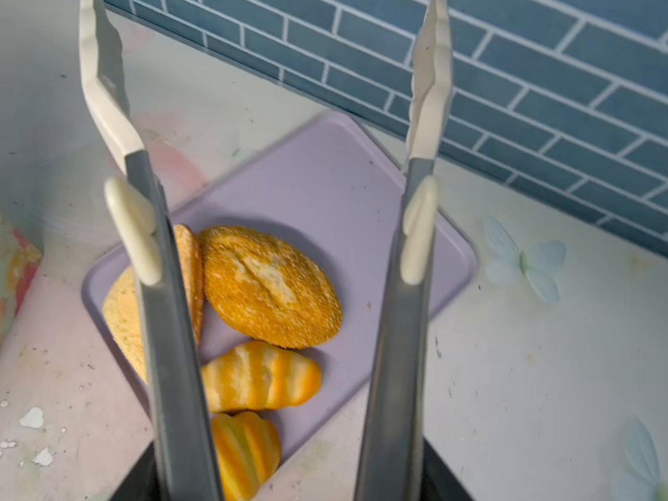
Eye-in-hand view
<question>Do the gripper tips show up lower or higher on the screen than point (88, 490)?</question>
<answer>higher</answer>
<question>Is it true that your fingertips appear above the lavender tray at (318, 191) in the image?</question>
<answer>no</answer>
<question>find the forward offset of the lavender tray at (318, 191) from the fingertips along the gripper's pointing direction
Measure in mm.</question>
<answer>404 mm</answer>
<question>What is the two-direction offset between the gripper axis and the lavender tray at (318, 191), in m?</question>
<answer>0.051 m right, 0.115 m down</answer>
